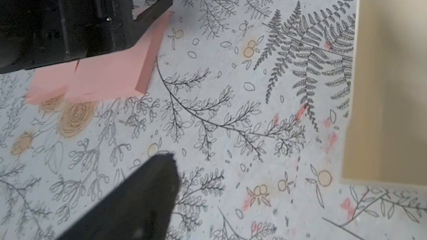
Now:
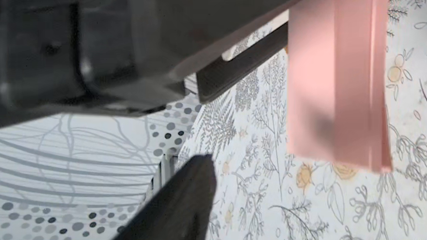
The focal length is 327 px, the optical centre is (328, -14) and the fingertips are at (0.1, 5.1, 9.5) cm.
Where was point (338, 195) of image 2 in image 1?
[58, 152]
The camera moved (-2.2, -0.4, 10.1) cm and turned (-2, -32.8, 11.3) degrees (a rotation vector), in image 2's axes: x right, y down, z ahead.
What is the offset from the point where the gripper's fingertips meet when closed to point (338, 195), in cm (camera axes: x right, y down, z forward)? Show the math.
In image 1: (58, 152)
Lens distortion: small
Corrected for the turn = (58, 152) rotated by (2, 32.8, -11.3) degrees = (316, 128)
Shift in y = 128 - 195 = -67 px
Pixels from centre = 128 - (-14) = 142 px
Depth = (focal length * move down - pixels from centre * move ahead) / shift = (327 * (-0.4) - 142 * 10.1) / (-67) = (-130.8 - 1434.2) / (-67) = -1565 / (-67) = 23.4 cm
Right of the camera ≈ 0.7 cm
Down from the camera ≈ 14.0 cm
Offset = (right, down, depth) - fingertips = (0.7, 14.0, 23.4) - (0.1, 5.1, 9.5) = (0.6, 8.9, 13.9) cm
Between the fingers? no
